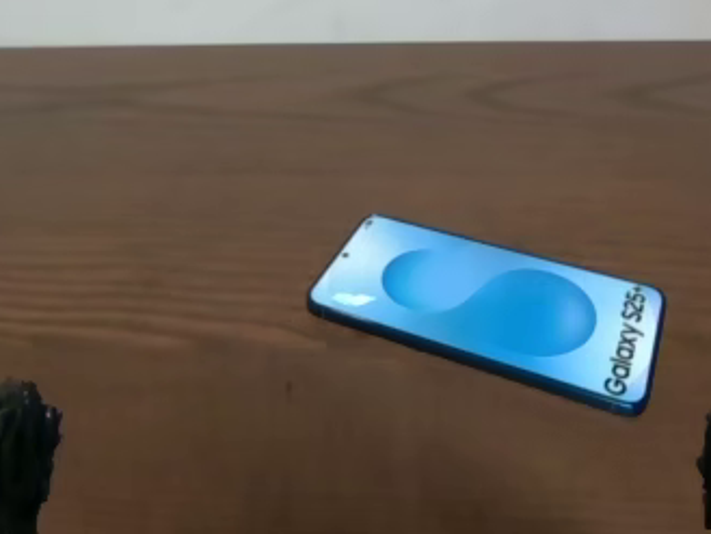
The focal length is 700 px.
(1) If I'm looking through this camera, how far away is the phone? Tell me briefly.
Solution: The camera is 31.6 centimetres from the phone.
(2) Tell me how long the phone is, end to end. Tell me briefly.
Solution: Best guess, 15.6 centimetres.
